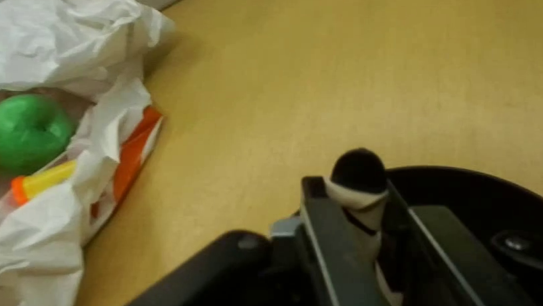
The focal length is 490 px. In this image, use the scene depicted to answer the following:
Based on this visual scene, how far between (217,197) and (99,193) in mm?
100

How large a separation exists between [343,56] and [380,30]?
45 mm

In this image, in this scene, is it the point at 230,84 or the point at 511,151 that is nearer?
the point at 511,151

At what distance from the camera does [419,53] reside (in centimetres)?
42.3

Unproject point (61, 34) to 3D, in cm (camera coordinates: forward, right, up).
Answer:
(45.4, -19.8, 11.2)

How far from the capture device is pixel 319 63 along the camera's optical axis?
1.499 ft

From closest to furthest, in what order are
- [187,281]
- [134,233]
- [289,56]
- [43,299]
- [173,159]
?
1. [187,281]
2. [43,299]
3. [134,233]
4. [173,159]
5. [289,56]

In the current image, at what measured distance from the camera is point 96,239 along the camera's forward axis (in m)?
0.408

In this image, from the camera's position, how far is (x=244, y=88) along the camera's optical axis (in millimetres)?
471

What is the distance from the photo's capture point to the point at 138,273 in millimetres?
370

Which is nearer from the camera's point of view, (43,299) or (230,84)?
(43,299)

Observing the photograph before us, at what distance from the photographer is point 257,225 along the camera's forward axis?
1.184 ft

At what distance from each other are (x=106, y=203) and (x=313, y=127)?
0.187 meters

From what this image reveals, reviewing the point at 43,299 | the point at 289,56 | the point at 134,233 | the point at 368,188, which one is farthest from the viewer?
the point at 289,56

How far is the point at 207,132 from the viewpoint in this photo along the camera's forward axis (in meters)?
0.447

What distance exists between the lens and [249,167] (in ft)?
1.315

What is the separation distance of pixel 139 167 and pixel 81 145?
0.189 feet

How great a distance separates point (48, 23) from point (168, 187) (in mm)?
204

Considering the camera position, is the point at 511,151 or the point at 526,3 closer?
the point at 511,151

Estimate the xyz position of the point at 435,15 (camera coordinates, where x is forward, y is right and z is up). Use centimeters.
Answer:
(44.9, 15.0, 12.6)

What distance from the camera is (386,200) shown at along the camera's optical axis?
146mm

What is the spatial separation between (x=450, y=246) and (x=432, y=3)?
0.402m

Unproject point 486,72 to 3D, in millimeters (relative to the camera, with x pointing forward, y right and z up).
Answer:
(386, 168, 63)
